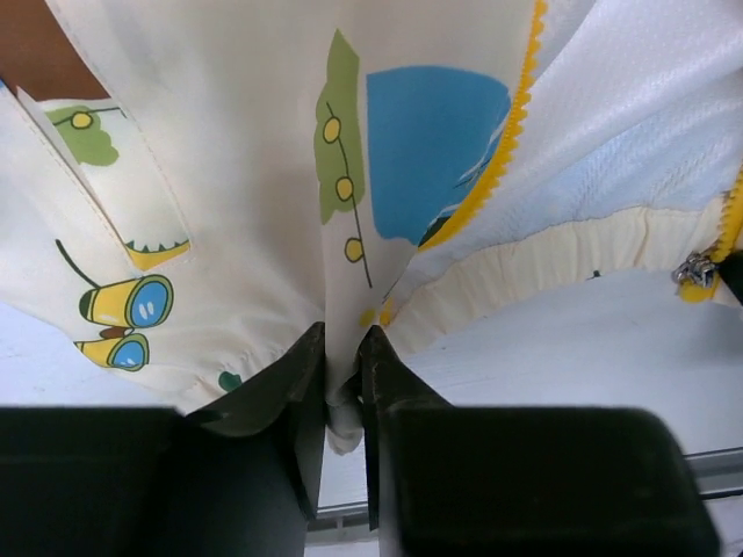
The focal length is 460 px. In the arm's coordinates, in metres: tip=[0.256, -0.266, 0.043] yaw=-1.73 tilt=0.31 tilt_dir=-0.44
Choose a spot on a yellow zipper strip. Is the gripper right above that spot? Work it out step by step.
Yellow zipper strip: at (493, 173)
Where the gripper would land: (346, 334)
Offset right in the picture ≈ 0.049 m
Offset up in the picture ≈ 0.045 m
Picture right, in the arm's axes = (cos(yaw), sin(yaw)) = (cos(-1.73), sin(-1.73)) = (-0.159, -0.987)
Picture up, in the arm's axes = (-sin(yaw), cos(yaw)) = (0.987, -0.159)
Move = offset right × picture right + offset up × picture up = 0.049 × (-0.159, -0.987) + 0.045 × (0.987, -0.159) = (0.037, -0.056) m
Goal = tip + move = (0.256, -0.266) + (0.037, -0.056) = (0.293, -0.322) m
Length of the move = √(0.037² + (-0.056)²) = 0.067 m
Lined up (within 0.02 m)? 0.067 ≥ 0.02, so no
